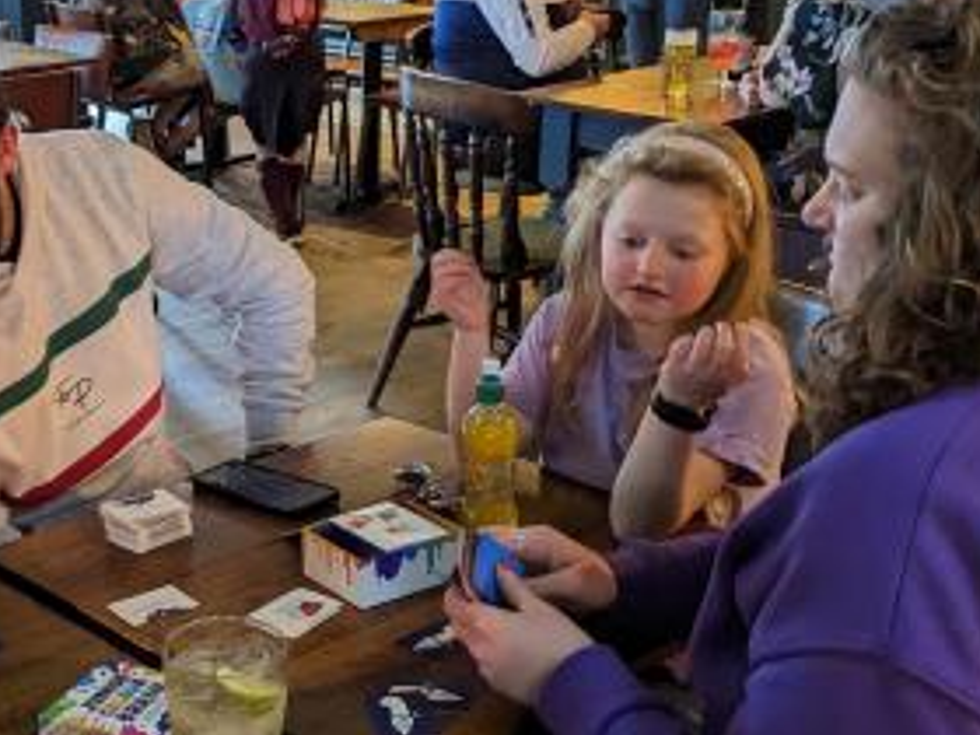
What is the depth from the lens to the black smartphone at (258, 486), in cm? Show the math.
Edge pixels: (207, 470), (334, 511)
Actual span across the view ~ 16.1 cm
Apparent span = sqrt((334 - 207)**2 + (511 - 470)**2) = 133 px
Focal length ~ 1570 px
Distance from the camera = focal length * actual span / apparent span = 1570 * 16.1 / 133 = 190.1 cm
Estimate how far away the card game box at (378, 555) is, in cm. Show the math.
Edge pixels: (305, 577), (453, 532)
Actual span across the view ~ 16.5 cm
Apparent span = sqrt((453 - 305)**2 + (577 - 532)**2) = 155 px
Distance from the camera = focal length * actual span / apparent span = 1570 * 16.5 / 155 = 167.1 cm
